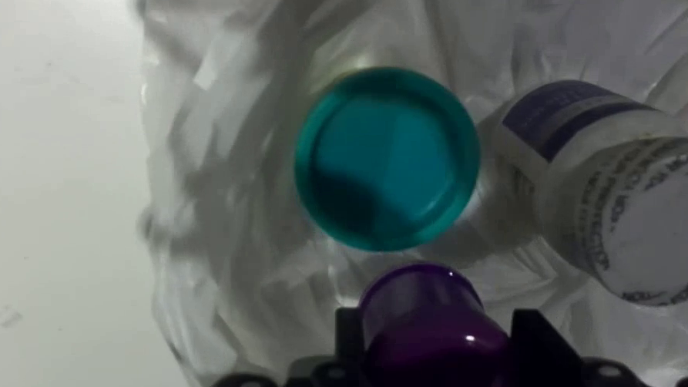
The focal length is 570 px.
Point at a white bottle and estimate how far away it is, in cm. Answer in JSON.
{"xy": [647, 203], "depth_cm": 12.9}
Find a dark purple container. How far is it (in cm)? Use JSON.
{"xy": [438, 364], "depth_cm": 14.0}
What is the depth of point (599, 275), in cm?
13.7
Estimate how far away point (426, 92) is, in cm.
14.7
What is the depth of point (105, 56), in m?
0.192
